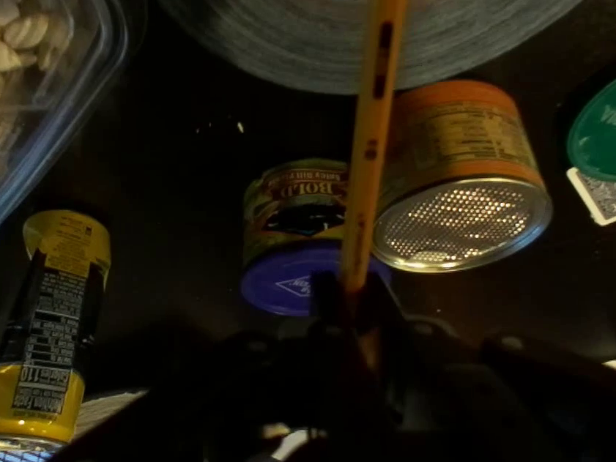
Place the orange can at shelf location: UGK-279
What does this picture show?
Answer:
A dark surface seen from above holds several cans, a grey roll, a clear plastic container with pale pieces in it and a green round object, with a yellow stick-like object across the middle.
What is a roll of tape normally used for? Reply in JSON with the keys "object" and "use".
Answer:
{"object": "roll of tape", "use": "sticking, sealing or binding things together"}
is the spot at (32, 106) nearer to camera compared to the yellow-black can located at (48, 329)
Answer:
yes
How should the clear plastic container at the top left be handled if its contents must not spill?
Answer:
Keep it level and move it gently
Depth comparison between the purple-lidded can located at (279, 274) and the grey tape roll located at (287, 50): which is farther? Tell me briefly.
Answer:
The purple-lidded can is farther.
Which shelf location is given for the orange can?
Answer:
UGK-279
The spot at (451, 32) nearer to the lens than the orange can located at (458, 140)?
Answer:
yes
